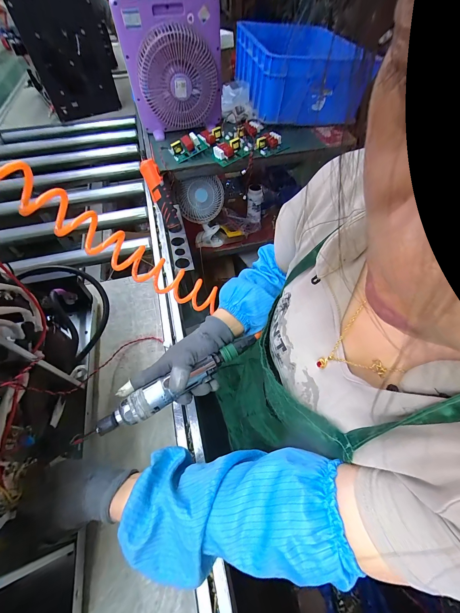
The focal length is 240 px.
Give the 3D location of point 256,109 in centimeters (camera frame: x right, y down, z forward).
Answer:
(10.3, -77.1, 95.6)

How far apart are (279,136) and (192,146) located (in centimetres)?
31.6

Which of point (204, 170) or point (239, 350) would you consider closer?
point (239, 350)

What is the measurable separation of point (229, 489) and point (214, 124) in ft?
3.820

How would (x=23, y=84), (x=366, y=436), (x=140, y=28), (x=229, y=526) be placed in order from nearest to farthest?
(x=366, y=436) < (x=229, y=526) < (x=140, y=28) < (x=23, y=84)

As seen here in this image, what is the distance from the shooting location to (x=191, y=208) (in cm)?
102.6

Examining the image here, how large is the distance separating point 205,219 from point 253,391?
818 mm

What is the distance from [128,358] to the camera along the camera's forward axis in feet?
1.610

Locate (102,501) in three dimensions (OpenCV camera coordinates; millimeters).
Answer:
(-144, 220, 276)

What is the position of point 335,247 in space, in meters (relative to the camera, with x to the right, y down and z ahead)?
(0.088, -0.050, 0.205)

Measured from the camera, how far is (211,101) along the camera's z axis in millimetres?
899

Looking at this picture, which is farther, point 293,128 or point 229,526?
point 293,128

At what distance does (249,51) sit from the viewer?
1.028 meters

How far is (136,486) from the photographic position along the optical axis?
0.267 m

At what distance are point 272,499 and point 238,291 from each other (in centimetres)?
27.0

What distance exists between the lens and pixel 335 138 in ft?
3.108

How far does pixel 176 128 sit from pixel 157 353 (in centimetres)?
87.9

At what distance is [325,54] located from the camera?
0.806 meters

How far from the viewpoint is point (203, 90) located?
33.76 inches

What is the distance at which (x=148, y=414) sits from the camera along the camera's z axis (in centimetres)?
34.1

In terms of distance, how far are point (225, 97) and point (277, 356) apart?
1.122 metres

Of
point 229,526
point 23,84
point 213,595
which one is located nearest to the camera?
point 229,526

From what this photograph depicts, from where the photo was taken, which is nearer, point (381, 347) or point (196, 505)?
point (381, 347)
